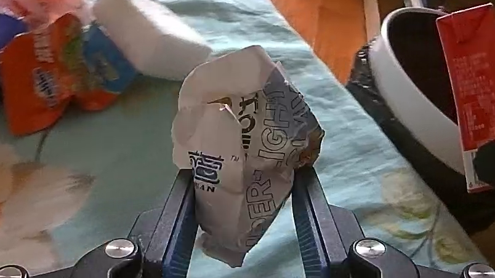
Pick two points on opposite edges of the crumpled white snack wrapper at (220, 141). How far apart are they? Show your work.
True span: about 4.1 cm
Endpoints: (176, 111), (290, 189)
Apparent span = sqrt((290 - 176)^2 + (189 - 111)^2) = 138 px
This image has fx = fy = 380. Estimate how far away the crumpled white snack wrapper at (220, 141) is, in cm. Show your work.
Distance from the camera = focal length * true span / apparent span = 380 * 4.1 / 138 = 11.3 cm
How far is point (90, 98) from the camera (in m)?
0.211
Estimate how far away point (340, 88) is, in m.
0.279
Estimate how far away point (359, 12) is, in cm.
143.0
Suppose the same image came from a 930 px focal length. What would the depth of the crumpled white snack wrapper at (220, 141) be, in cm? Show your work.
Distance from the camera = focal length * true span / apparent span = 930 * 4.1 / 138 = 27.6 cm
